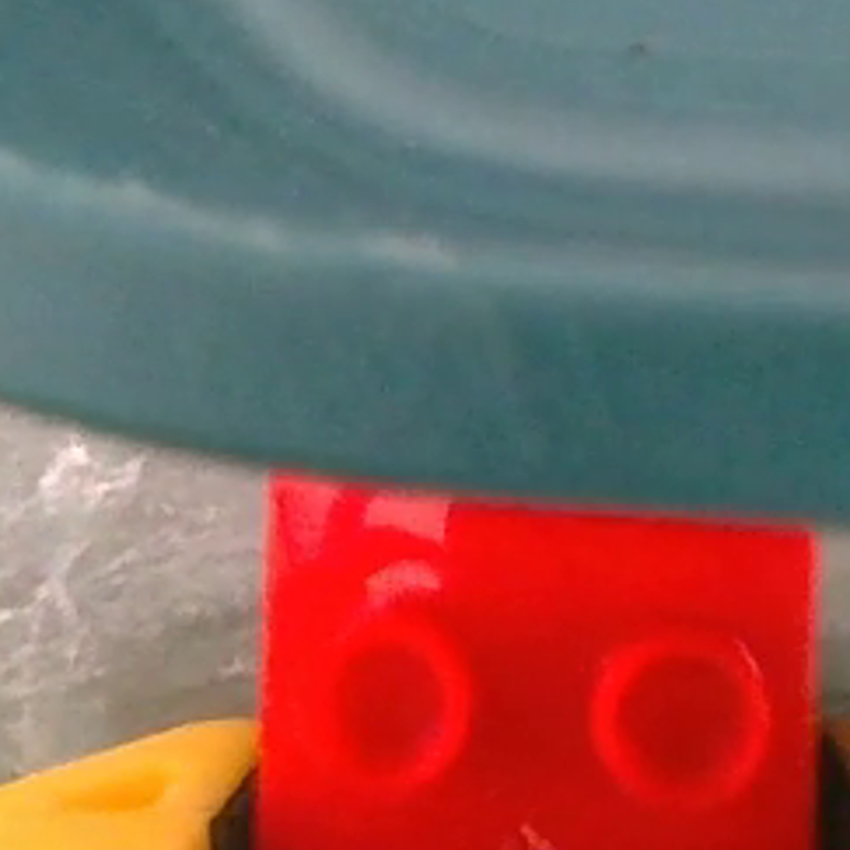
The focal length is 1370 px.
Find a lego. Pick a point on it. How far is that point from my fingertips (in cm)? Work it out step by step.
Where the fingertips would meet: at (547, 782), depth ≈ 9.3 cm
Lego: at (540, 771), depth ≈ 7.4 cm
Ahead = object depth − fingertip depth = 7.4 − 9.3 = -1.9 cm
Right of the fingertips ≈ 0.0 cm
Down from the fingertips ≈ -0.8 cm
Total distance = √(ahead² + right² + down²) = √((-1.9)² + 0.0² + (-0.8)²) = 2.1 cm
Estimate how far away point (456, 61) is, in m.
0.10
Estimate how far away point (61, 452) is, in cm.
9.8
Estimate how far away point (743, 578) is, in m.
0.08
